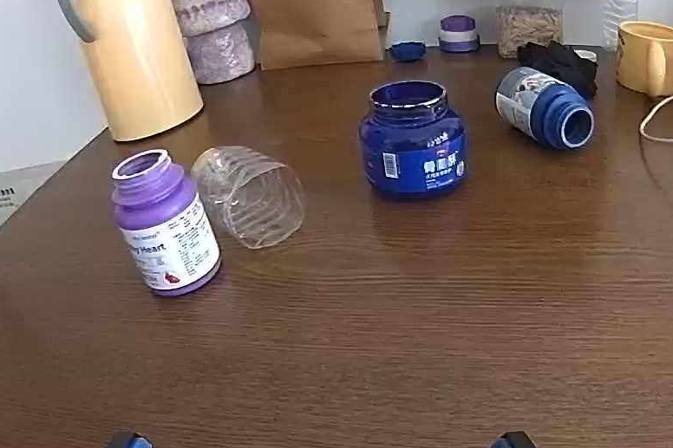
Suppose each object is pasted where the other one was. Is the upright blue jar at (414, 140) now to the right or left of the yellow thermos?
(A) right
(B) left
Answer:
(B) left
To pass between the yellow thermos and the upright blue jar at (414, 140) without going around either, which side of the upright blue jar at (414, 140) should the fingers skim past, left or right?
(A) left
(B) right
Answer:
(A) left
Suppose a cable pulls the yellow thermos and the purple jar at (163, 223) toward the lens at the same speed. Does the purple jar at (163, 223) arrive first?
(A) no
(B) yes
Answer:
(B) yes
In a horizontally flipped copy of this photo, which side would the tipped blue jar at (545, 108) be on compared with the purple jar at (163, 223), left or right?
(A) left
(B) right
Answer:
(A) left
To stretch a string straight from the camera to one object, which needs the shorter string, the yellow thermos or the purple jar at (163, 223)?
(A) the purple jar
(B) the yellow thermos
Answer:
(A) the purple jar
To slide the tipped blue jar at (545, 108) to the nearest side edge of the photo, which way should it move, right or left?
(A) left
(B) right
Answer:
(B) right
